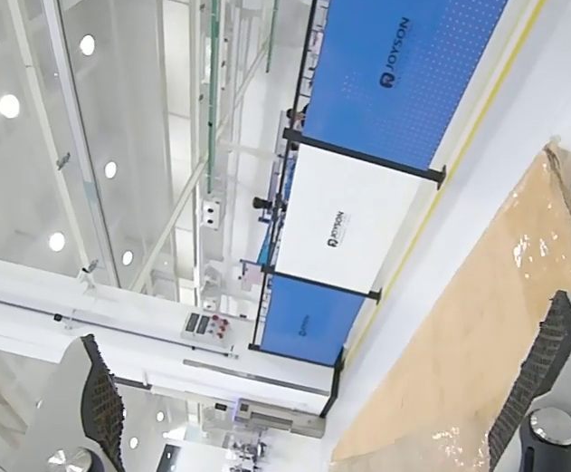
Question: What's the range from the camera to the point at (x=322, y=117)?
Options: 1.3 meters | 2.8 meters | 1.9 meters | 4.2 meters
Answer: 2.8 meters

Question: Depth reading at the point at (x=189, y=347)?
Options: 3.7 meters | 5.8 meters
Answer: 3.7 meters

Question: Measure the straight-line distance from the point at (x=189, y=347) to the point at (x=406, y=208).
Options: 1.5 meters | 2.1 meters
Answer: 2.1 meters

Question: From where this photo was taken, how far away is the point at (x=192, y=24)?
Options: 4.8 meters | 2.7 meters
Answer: 4.8 meters

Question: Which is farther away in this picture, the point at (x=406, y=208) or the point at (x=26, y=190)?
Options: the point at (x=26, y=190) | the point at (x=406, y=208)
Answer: the point at (x=26, y=190)

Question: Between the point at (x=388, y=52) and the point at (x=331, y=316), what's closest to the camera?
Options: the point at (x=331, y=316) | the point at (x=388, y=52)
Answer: the point at (x=388, y=52)

